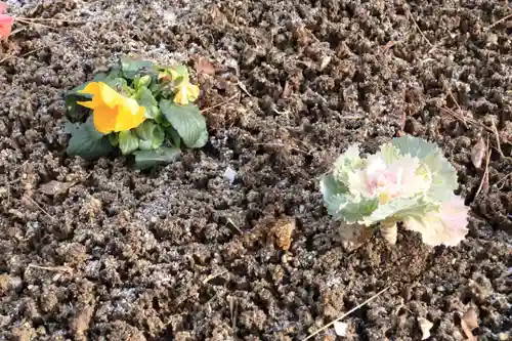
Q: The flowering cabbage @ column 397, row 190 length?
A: 5.8 inches
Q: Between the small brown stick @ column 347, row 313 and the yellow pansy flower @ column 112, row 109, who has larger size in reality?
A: the small brown stick
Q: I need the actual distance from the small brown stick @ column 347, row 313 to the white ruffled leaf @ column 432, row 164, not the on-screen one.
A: 6.8 inches
